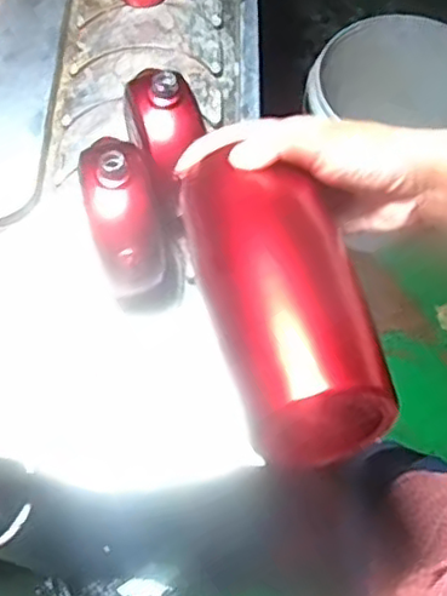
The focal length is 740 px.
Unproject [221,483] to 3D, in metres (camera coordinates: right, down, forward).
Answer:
(-0.006, 0.305, 1.258)

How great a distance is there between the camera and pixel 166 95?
0.636 m

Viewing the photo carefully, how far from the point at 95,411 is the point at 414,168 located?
919mm

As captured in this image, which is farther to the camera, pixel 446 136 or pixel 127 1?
pixel 127 1

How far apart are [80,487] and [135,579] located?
16.9 centimetres

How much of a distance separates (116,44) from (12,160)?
198 mm

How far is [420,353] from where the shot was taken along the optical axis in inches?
54.15

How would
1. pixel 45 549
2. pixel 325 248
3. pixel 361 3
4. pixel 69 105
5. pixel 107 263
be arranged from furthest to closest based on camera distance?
pixel 361 3
pixel 45 549
pixel 69 105
pixel 107 263
pixel 325 248

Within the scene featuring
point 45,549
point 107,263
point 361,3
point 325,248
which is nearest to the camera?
point 325,248

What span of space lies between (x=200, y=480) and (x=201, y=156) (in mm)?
889

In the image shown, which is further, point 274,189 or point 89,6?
point 89,6

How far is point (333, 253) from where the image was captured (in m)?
0.397

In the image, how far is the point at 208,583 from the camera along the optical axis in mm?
1242

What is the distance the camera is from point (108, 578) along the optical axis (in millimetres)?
1243

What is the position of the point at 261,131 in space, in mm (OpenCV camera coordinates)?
(22, -97, 426)

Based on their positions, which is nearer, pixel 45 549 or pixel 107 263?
pixel 107 263

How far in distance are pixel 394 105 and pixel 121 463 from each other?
768mm

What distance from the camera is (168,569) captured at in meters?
1.240

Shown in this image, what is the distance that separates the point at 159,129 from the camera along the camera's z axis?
2.191 feet

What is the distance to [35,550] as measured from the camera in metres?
1.238

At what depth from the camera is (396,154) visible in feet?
1.373

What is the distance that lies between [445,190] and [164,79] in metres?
0.310

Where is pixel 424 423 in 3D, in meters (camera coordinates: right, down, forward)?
(0.349, 0.216, 1.350)
